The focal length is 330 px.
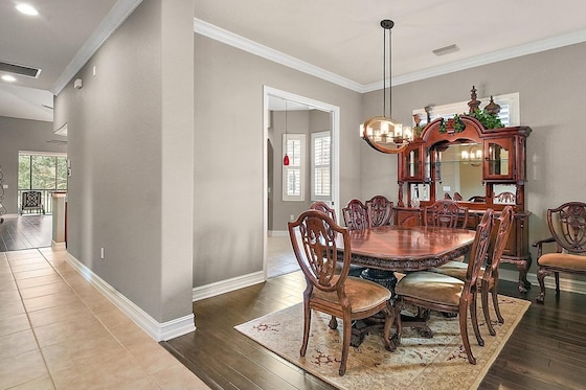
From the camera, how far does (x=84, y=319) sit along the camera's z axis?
2.93 meters

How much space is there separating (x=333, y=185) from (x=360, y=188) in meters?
0.64

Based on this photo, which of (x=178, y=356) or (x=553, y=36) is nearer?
(x=178, y=356)

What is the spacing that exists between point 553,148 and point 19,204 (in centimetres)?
1374

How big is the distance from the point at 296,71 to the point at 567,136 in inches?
132

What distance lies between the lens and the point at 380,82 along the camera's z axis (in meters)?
5.40

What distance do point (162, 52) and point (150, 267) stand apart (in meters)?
1.71

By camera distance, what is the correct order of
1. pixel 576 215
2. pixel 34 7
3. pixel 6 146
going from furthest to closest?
pixel 6 146 > pixel 576 215 > pixel 34 7

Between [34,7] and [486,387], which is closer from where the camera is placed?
[486,387]

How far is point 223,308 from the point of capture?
3189 mm

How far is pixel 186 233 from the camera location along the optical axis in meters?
2.67

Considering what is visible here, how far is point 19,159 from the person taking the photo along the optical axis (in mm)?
10412

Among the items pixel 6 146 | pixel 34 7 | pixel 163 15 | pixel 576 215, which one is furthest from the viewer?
pixel 6 146

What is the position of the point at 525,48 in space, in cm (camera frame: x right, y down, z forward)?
(285, -180, 405)

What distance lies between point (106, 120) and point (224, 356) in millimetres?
2721

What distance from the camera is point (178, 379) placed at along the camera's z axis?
2.06 m

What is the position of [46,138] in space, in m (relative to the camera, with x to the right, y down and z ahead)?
(-8.24, -1.89, 10.70)

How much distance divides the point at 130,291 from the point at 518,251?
414 cm

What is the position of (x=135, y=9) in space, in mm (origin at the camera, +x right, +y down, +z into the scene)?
(-1409, -1655, 2849)

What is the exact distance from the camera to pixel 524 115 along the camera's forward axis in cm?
414

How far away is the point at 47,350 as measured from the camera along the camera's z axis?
2.38 metres

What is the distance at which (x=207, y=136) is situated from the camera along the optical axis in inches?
138

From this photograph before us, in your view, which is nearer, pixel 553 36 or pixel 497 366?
pixel 497 366
